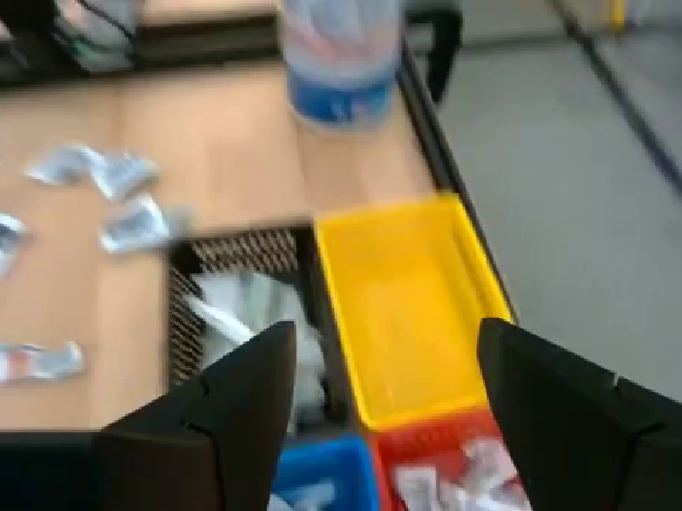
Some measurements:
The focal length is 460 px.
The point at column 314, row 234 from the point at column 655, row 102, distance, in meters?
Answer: About 1.969 m.
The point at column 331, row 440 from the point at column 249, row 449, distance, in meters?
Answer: About 0.211 m.
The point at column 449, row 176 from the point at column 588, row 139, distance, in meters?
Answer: About 1.474 m.
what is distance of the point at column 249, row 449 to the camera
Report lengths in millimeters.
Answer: About 71 mm.
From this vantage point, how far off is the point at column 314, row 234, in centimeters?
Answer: About 34.4 cm.
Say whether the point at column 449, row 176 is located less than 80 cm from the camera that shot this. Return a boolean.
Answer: True
